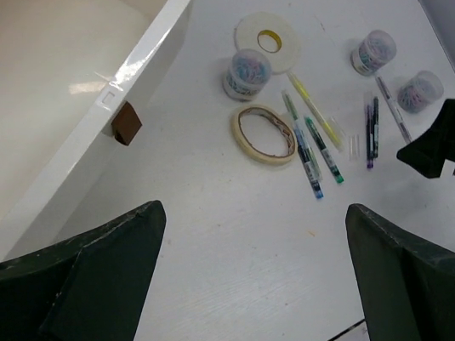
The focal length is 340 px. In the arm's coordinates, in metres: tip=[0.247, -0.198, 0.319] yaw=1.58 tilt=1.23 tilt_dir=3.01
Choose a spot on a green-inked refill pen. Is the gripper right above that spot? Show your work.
Green-inked refill pen: at (309, 122)
Going straight down, the gripper lands at: (173, 256)
Error right in the picture ≈ 0.189 m
Error up in the picture ≈ 0.211 m
Picture right, in the arm's axes = (cos(yaw), sin(yaw)) = (cos(1.58), sin(1.58)) = (-0.009, 1.000)
Picture up, in the arm's axes = (-sin(yaw), cos(yaw)) = (-1.000, -0.009)
Move = error right × picture right + error up × picture up = 0.189 × (-0.009, 1.000) + 0.211 × (-1.000, -0.009) = (-0.213, 0.187) m
Target = tip + move = (0.247, -0.198) + (-0.213, 0.187) = (0.034, -0.011) m
Distance to move = √((-0.213)² + 0.187²) = 0.283 m
Lined up (within 0.02 m)? 0.283 ≥ 0.02, so no
